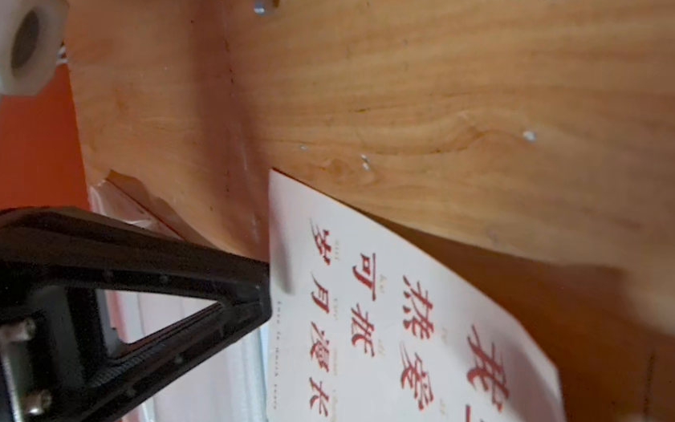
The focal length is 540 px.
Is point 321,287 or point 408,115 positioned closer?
point 408,115

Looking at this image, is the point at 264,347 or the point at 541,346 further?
the point at 264,347

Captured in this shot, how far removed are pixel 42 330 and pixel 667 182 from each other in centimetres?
18.3

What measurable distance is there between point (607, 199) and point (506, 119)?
2.5 cm

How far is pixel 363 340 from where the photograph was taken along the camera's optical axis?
0.156 meters

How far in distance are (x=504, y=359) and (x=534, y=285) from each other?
17 millimetres

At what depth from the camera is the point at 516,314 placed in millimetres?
100

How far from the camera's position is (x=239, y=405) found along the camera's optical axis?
10.17 inches

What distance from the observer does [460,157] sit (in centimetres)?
10.8

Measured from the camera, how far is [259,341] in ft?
0.763

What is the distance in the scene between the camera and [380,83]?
0.130m

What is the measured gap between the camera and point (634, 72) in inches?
2.78

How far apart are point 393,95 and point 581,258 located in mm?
60

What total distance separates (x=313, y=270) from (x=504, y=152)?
9.4 cm

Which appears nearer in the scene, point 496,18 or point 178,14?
point 496,18

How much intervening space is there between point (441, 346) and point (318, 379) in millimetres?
74

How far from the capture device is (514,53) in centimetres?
9.1

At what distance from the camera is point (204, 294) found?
18.9 cm

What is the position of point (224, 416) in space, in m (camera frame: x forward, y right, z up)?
(0.285, -0.051, -0.094)

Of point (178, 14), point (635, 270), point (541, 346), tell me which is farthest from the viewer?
point (178, 14)

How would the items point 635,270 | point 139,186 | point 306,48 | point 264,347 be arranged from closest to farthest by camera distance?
point 635,270, point 306,48, point 264,347, point 139,186

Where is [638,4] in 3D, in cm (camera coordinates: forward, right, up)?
(6.8, 4.2, 2.7)

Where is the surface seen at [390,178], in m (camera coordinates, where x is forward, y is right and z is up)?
(0.133, 0.014, 0.008)
